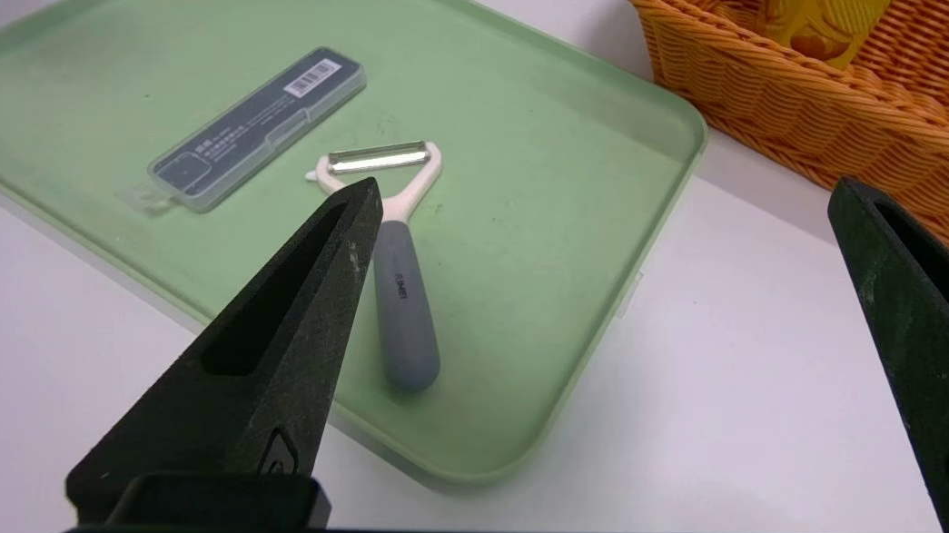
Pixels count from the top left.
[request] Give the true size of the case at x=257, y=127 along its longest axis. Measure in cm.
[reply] 12.5 cm
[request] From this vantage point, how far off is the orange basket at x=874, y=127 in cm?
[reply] 29.2 cm
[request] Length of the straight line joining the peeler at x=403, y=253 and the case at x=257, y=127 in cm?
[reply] 11.5 cm
